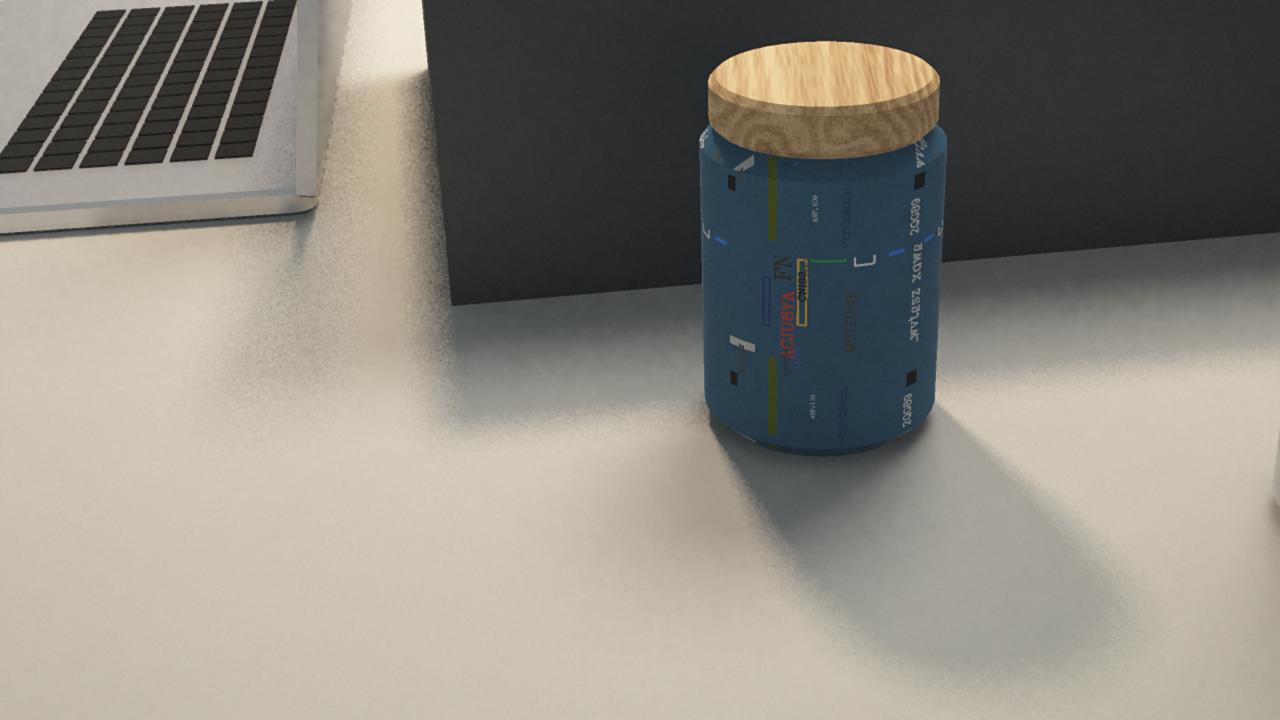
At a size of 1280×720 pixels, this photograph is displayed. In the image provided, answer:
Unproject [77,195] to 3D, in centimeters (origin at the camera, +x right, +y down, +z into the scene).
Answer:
(-23.0, -6.7, 70.0)

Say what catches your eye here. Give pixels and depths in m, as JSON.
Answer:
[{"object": "laptop", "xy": [164, 110], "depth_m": 0.794}]

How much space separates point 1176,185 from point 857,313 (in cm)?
21.2

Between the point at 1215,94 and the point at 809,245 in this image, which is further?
the point at 1215,94

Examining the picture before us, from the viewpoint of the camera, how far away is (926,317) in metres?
0.502

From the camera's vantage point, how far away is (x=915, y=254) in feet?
1.599

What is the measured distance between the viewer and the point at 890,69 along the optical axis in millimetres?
491

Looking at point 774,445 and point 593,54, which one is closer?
point 774,445

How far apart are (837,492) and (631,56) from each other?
0.592ft

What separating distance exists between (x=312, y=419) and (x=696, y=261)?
15.8 cm

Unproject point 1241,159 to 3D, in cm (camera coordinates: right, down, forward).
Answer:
(22.4, -7.5, 63.8)

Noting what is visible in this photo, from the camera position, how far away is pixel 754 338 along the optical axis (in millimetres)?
497

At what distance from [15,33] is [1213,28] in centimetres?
63.1

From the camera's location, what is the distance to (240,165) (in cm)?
72.6

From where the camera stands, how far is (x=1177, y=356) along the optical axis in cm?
56.4

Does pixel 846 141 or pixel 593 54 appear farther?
pixel 593 54

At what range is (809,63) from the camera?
19.63 inches

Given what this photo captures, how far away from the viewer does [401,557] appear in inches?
18.56
